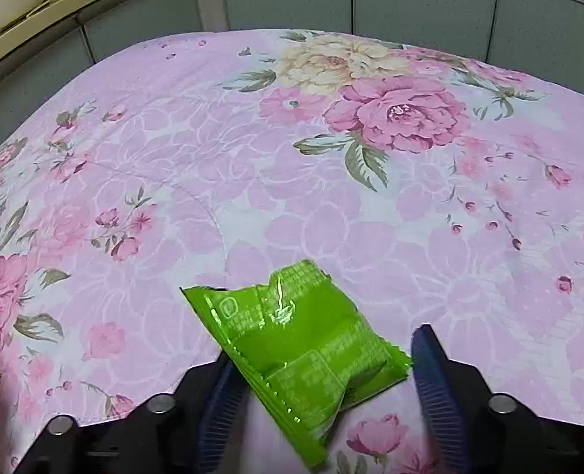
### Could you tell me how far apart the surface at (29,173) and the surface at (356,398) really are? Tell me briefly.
Somewhere around 26.1 centimetres.

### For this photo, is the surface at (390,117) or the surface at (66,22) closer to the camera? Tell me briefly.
The surface at (390,117) sits closer.

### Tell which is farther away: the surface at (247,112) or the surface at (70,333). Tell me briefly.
The more distant is the surface at (247,112).

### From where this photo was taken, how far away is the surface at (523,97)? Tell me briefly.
Roughly 20.4 centimetres from the viewpoint.

